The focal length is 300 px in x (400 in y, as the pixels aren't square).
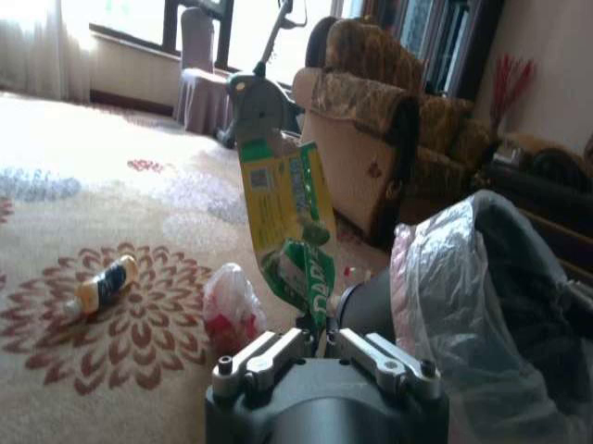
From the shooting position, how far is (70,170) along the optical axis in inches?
58.37

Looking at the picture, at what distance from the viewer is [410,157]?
1647 mm

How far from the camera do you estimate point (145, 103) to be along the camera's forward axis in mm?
3072

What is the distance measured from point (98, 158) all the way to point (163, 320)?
4.090 ft

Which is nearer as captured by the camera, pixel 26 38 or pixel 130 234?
pixel 130 234

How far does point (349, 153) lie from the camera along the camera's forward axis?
1.816m

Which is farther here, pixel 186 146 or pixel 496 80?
pixel 496 80

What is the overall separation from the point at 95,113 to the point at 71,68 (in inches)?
17.50

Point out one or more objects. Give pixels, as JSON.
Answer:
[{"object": "wrapper", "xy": [286, 223]}]

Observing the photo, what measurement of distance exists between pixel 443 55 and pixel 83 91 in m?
3.680

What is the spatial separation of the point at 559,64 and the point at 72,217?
3847 mm

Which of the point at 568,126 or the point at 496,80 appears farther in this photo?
the point at 496,80

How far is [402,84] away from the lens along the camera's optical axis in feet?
7.379

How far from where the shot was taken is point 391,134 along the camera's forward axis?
4.964 ft

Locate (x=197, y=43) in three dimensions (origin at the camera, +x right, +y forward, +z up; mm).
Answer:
(-1074, 3165, 1429)

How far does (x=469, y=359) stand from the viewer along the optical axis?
0.319 metres

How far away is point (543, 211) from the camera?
1205mm

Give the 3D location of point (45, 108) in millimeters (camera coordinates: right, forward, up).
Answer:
(-1902, 2247, 650)
